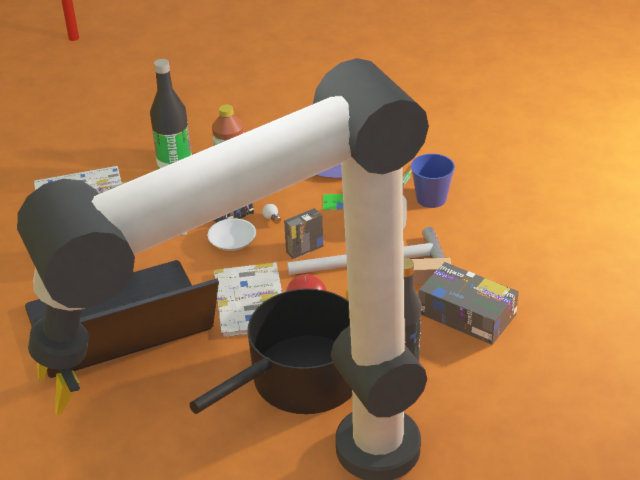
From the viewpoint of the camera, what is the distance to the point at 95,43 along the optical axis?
2.987 m

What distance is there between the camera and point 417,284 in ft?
7.238

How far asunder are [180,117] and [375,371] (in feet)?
2.893

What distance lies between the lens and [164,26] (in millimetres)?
3049

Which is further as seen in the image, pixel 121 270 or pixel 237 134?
pixel 237 134

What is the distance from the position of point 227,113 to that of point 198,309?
57.6cm

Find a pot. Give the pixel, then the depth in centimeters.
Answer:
(293,342), 208.8 centimeters

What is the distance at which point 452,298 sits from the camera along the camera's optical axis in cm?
208.3

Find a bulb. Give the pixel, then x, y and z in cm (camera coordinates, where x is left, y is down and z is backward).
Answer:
(271,213), at (10.1, -5.5, -235.7)

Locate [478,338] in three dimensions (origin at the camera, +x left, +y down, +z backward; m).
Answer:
(-0.291, 0.181, -2.084)

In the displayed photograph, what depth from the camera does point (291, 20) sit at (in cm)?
305.4

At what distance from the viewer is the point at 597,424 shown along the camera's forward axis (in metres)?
1.919

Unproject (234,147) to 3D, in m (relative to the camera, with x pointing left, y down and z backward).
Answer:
(0.104, -0.112, -1.378)

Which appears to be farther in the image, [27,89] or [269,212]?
[27,89]

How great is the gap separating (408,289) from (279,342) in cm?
29.9

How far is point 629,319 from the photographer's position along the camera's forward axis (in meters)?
2.115

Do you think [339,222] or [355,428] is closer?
[355,428]

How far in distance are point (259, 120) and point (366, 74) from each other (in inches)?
49.19

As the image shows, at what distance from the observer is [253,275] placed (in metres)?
2.226
